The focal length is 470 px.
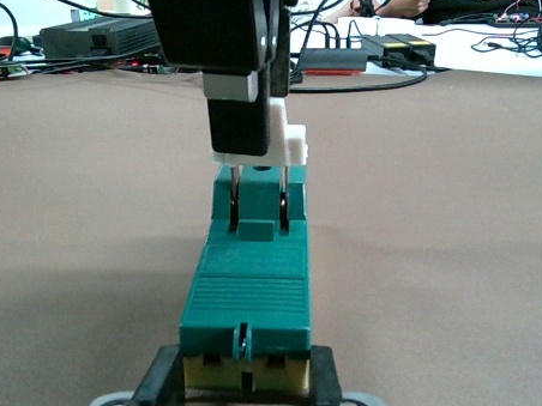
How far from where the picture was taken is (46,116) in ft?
1.557

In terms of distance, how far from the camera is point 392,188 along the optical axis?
305 mm

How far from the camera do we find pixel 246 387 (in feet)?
0.511

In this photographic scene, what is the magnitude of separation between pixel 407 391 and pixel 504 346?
0.154 ft

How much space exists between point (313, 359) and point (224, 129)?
0.086 metres

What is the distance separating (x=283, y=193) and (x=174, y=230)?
3.41 inches

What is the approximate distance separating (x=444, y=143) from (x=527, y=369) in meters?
0.245

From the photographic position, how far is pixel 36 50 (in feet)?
2.596

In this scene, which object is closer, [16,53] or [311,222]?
[311,222]

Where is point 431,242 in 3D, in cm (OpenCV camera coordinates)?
(8.5, 2.1, 24.4)

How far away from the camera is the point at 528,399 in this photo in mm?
152

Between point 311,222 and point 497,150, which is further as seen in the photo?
point 497,150

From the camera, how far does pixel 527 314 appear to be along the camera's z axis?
19.1cm

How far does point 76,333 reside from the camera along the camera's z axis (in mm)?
189

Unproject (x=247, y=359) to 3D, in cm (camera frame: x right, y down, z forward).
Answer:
(-0.7, 4.9, 14.4)

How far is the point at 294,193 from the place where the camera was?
20.1cm

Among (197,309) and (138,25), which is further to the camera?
(138,25)

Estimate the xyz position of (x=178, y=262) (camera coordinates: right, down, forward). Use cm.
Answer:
(-4.6, 3.0, 23.3)

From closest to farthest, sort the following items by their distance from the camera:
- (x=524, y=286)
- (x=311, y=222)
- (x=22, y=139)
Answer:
(x=524, y=286)
(x=311, y=222)
(x=22, y=139)

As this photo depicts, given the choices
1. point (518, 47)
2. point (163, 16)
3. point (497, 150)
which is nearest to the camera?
point (163, 16)

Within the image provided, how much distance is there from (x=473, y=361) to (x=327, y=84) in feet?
1.487

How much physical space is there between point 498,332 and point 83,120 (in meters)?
0.412

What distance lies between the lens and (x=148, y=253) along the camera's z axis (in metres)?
0.242
